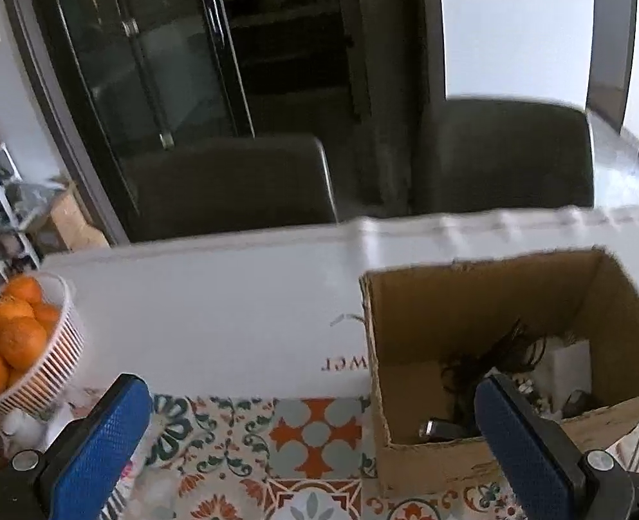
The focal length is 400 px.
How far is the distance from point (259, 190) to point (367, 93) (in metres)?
1.081

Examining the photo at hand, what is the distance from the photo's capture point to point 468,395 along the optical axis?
0.344m

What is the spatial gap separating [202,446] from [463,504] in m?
0.271

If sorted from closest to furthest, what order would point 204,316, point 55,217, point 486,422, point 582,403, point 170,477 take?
point 486,422 → point 582,403 → point 170,477 → point 204,316 → point 55,217

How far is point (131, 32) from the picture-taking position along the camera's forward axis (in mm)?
1214

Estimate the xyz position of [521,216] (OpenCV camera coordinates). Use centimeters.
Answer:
(32.6, -7.0, 57.8)

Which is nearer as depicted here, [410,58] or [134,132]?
[410,58]

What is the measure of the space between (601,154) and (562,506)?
9.336 ft

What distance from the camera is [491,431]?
97 millimetres

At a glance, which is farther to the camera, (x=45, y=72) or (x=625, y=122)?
(x=625, y=122)

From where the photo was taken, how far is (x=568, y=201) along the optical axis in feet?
2.307

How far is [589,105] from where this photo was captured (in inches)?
106.70

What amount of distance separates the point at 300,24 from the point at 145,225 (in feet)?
8.947

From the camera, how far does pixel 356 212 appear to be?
1.855m

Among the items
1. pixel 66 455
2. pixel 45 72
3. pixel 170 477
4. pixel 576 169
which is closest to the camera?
pixel 66 455

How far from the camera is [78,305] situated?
1.871 ft

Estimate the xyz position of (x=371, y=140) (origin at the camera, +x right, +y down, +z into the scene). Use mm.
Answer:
(228, -521, 1663)

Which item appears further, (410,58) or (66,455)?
(410,58)

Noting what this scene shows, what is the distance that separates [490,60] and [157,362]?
1.345 metres

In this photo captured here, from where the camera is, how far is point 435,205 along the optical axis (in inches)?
30.04

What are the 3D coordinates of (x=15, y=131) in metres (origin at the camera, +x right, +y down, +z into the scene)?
(-1.367, -0.586, 1.331)

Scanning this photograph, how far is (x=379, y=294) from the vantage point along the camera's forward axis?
32.9cm

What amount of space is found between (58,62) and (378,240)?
1.553 m
